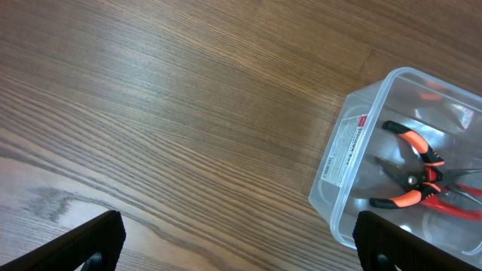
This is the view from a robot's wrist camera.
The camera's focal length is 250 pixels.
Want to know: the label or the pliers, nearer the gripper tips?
The label.
